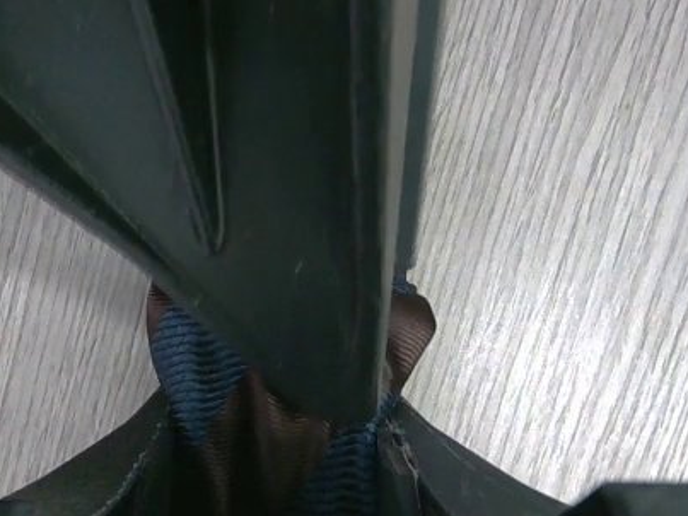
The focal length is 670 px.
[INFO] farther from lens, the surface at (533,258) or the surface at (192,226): The surface at (533,258).
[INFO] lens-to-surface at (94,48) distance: 8 centimeters.
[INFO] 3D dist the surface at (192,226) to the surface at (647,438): 12 centimeters.
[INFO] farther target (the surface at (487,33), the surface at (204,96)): The surface at (487,33).
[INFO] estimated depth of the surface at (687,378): 15 centimeters.
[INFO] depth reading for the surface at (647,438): 15 centimeters.
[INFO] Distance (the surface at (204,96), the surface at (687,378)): 13 centimeters.
